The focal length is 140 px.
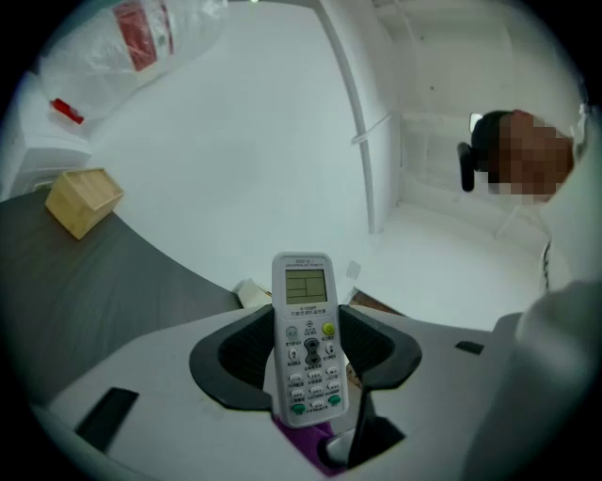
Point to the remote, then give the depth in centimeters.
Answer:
(304, 281), 10.7 centimeters

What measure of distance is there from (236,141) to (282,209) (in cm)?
37.6

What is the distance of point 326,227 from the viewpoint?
41.29 inches

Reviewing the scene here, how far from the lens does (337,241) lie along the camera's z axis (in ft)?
4.06

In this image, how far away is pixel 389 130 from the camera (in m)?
1.17

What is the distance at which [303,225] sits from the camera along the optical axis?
34.15 inches

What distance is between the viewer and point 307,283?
0.351 ft

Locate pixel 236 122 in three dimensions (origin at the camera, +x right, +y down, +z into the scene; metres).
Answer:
(-0.245, -0.431, 0.409)

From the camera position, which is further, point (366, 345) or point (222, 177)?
point (222, 177)

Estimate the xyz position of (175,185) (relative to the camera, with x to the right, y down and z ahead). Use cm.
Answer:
(-42.4, -17.7, 36.1)

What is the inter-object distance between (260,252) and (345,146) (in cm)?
90.1

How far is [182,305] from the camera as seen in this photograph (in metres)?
0.29

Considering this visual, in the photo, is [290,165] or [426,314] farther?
[426,314]

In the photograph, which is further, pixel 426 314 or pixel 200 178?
pixel 426 314

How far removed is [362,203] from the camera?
4.382ft

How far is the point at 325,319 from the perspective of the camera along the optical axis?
10.0 centimetres

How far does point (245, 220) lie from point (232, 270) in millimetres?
250

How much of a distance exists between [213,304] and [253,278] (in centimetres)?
31.1
